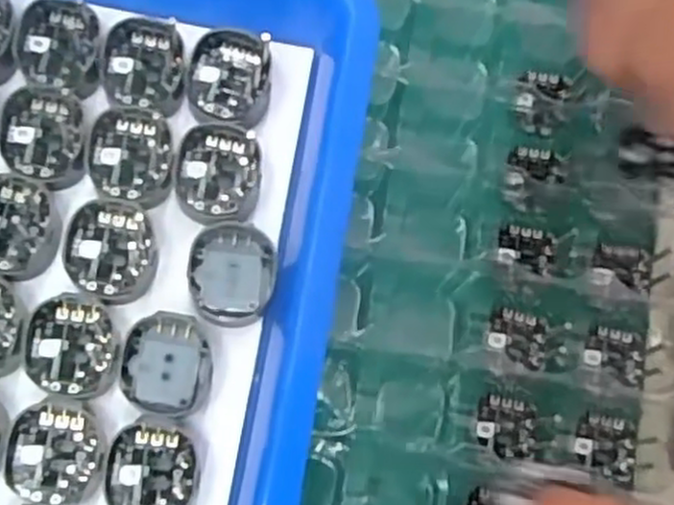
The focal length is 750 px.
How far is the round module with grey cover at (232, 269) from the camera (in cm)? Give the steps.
Endpoints: (232, 223), (232, 326)
True size ≈ 3.0 cm
Size in the image = 326 - 223 = 103 px
Distance = focal length · true size / size in the image = 750 · 3.0 / 103 = 21.8 cm
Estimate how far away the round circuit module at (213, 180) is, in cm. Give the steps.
Endpoints: (213, 124), (213, 224)
True size ≈ 2.9 cm
Size in the image = 224 - 124 = 100 px
Distance = focal length · true size / size in the image = 750 · 2.9 / 100 = 21.8 cm
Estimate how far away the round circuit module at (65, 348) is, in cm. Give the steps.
Endpoints: (72, 294), (73, 398)
True size ≈ 2.9 cm
Size in the image = √((73 - 72)² + (398 - 294)²) = 104 px
Distance = focal length · true size / size in the image = 750 · 2.9 / 104 = 20.9 cm
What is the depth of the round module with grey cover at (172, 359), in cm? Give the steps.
Endpoints: (167, 313), (168, 417)
True size ≈ 2.9 cm
Size in the image = √((168 - 167)² + (417 - 313)²) = 104 px
Distance = focal length · true size / size in the image = 750 · 2.9 / 104 = 20.9 cm
